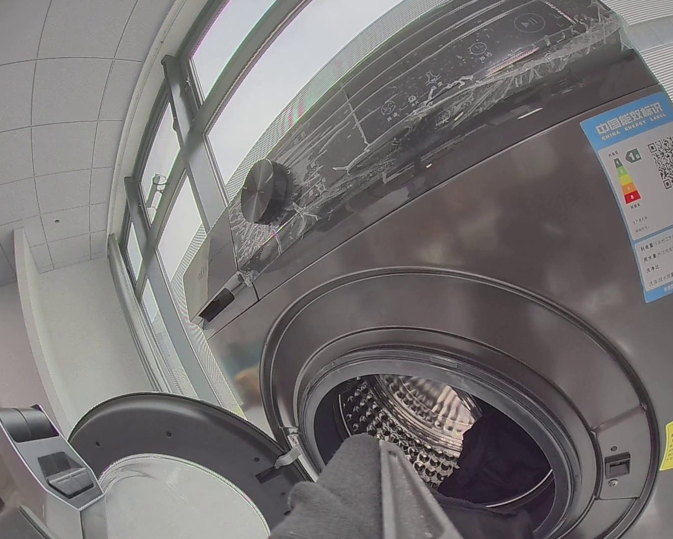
Need the farther of the spot at pixel (x=564, y=121) and the spot at pixel (x=437, y=367) from the camera.
(A) the spot at pixel (x=564, y=121)
(B) the spot at pixel (x=437, y=367)
=> B
Need the farther of the spot at pixel (x=162, y=201) and the spot at pixel (x=256, y=461) from the camera.
(A) the spot at pixel (x=162, y=201)
(B) the spot at pixel (x=256, y=461)
=> A
Need the farther of the spot at pixel (x=333, y=326) and the spot at pixel (x=581, y=314) from the camera.
(A) the spot at pixel (x=581, y=314)
(B) the spot at pixel (x=333, y=326)
=> B
what is distance of the spot at pixel (x=417, y=308) to the camera
(A) 25.8 cm
(B) 18.3 cm
(C) 36.3 cm
=> B
Using depth, how far is the spot at pixel (x=333, y=326) from the spot at pixel (x=417, y=308)?
(A) 8.6 cm
(B) 4.7 cm
=> A
